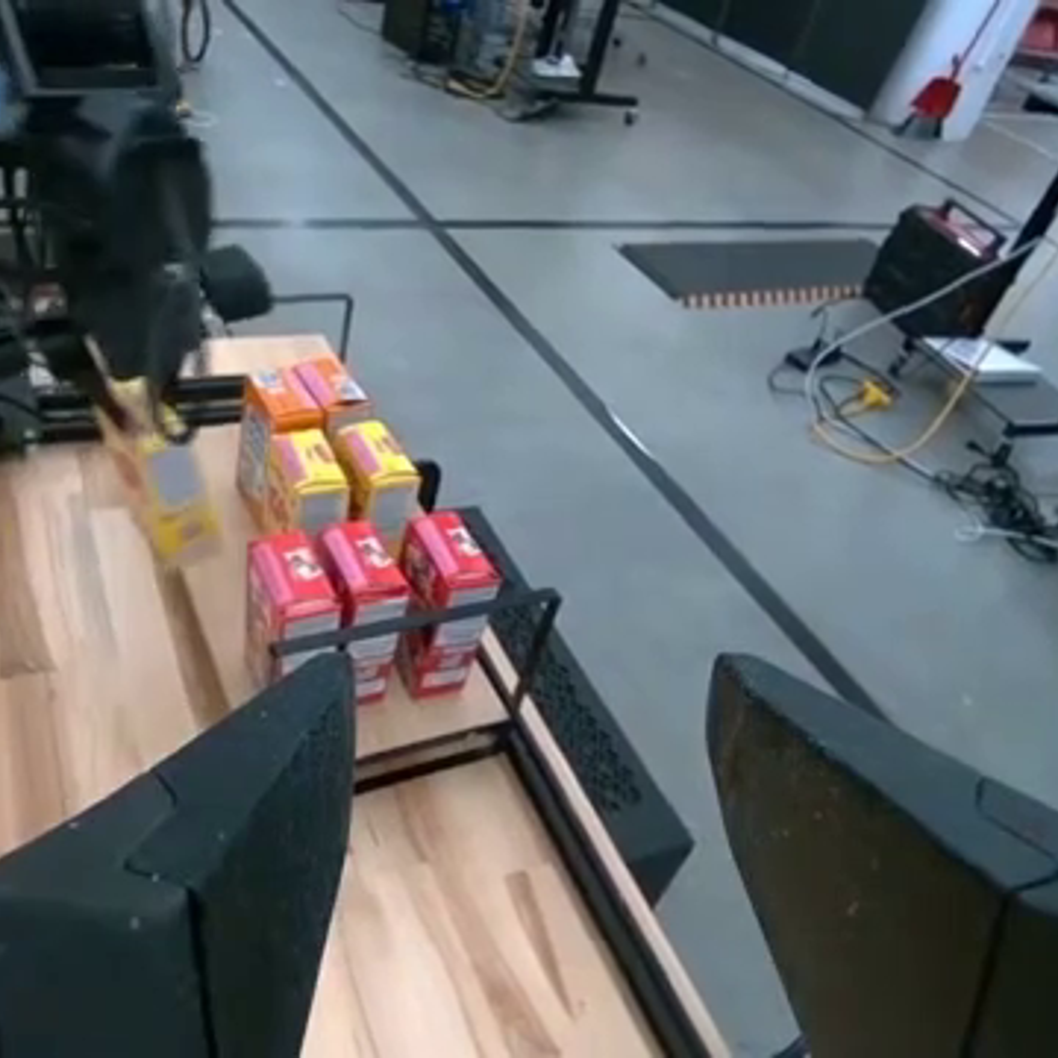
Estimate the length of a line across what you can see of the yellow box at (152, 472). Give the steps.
Actual span ≈ 5.6 cm
Edge pixels: (125, 483), (196, 455)
Apparent span = √((196 − 125)² + (483 − 455)²) = 76 px
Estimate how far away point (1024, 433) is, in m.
2.94
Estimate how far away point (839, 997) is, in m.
0.08
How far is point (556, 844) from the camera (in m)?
0.70
